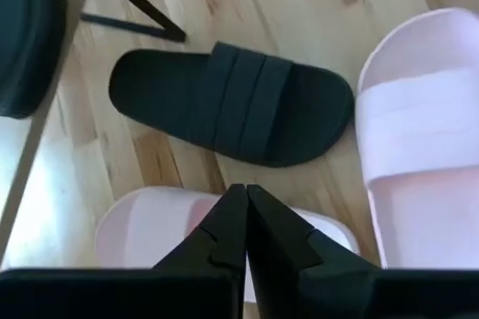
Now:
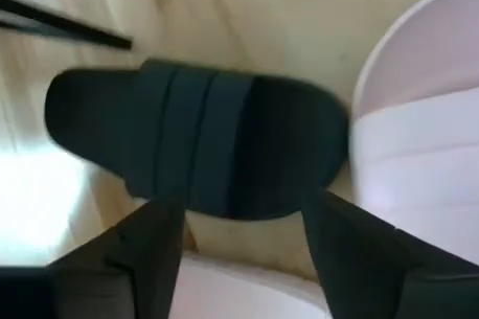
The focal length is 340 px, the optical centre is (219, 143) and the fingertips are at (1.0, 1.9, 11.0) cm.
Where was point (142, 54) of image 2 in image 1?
[194, 44]
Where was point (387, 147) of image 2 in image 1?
[384, 107]
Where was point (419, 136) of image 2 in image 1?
[405, 99]
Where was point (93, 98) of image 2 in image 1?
[155, 73]
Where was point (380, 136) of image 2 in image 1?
[379, 100]
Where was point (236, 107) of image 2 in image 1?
[281, 80]
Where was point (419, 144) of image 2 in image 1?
[404, 104]
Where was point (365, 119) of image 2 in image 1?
[368, 90]
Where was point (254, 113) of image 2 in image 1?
[290, 86]
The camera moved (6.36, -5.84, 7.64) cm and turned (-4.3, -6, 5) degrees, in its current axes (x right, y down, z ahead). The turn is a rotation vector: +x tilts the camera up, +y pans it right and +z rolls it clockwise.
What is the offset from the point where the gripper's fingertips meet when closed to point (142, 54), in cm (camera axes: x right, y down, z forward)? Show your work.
Match in image 1: (194, 44)
Lens distortion: small
Corrected for the turn = (194, 44) rotated by (4.3, 6, -5) degrees = (220, 17)
Disparity in x = 220 − 142 = 78 px
Pixels from centre = 220 − 219 = 1 px
Depth = (focal length × move right − pixels from centre × move ahead) ÷ disparity = (340 × 6.36 − 1 × 7.64) ÷ 78 = (2162.4 − 7.64) ÷ 78 = 2154.76 ÷ 78 = 27.6 cm
Right of the camera = (x − centre x) × depth ÷ focal length = (142 − 219) × 27.6 ÷ 340 = -6.3 cm
Down from the camera = (y − centre y) × depth ÷ focal length = (54 − 143) × 27.6 ÷ 340 = -7.2 cm
Offset = (right, down, depth) − fingertips = (-6.3, -7.2, 27.6) − (1.0, 1.9, 11.0) = (-7.3, -9.1, 16.6) cm
Is that point where the fingertips would close? no
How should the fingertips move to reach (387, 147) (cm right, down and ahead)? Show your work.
Match in image 1: (384, 107)
Lens distortion: small
Corrected for the turn = (384, 107) rotated by (4.3, 6, -5) degrees = (428, 61)
Disparity in y = 61 − 147 = -86 px
Pixels from centre = 61 − 143 = -82 px
Depth = (focal length × move down − pixels from centre × move ahead) ÷ disparity = (340 × (-5.84) − (-82) × 7.64) ÷ (-86) = (-1985.6 − (-626.48)) ÷ (-86) = -1359.12 ÷ (-86) = 15.8 cm
Right of the camera = (x − centre x) × depth ÷ focal length = (387 − 219) × 15.8 ÷ 340 = 7.8 cm
Down from the camera = (y − centre y) × depth ÷ focal length = (147 − 143) × 15.8 ÷ 340 = 0.2 cm
Offset = (right, down, depth) − fingertips = (7.8, 0.2, 15.8) − (1.0, 1.9, 11.0) = (6.8, -1.7, 4.8) cm
Is that point where the fingertips would close? no
